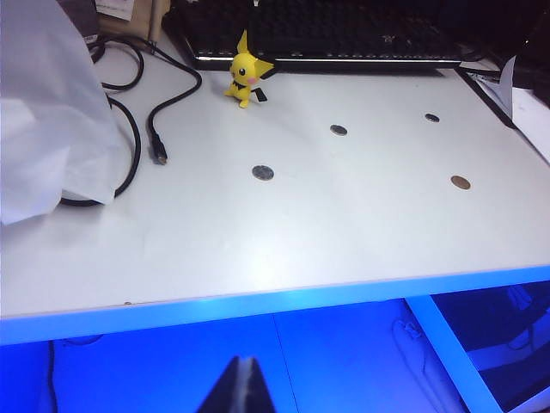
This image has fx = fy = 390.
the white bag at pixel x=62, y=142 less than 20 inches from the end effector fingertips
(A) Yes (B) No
(A)
